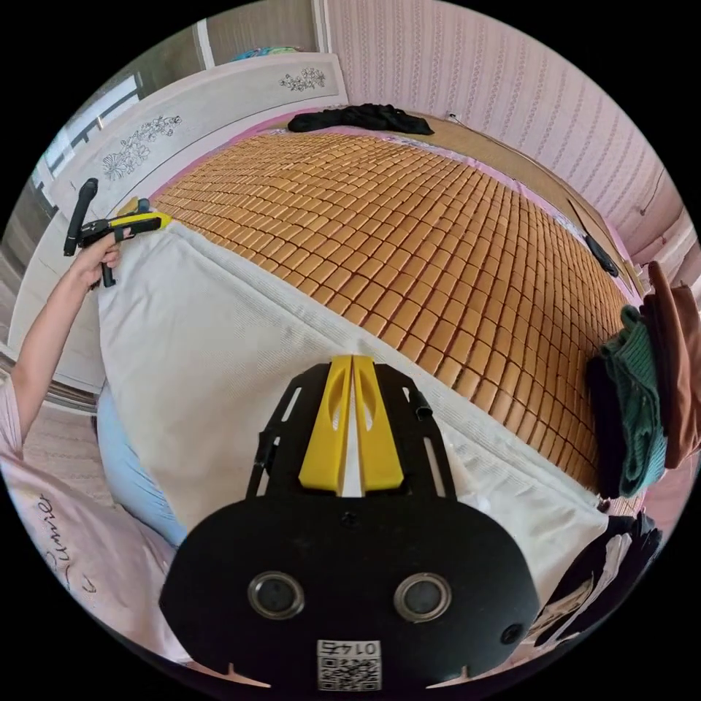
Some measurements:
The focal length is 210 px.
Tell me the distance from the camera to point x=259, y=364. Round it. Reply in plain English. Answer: The picture puts point x=259, y=364 at a depth of 0.21 meters.
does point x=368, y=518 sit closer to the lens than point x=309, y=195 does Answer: Yes
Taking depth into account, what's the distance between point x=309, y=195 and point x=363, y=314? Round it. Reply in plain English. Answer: The distance from point x=309, y=195 to point x=363, y=314 is 0.30 meters.
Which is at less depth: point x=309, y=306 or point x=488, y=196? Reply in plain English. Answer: Between point x=488, y=196 and point x=309, y=306, the nearer to the camera turns out to be point x=309, y=306.
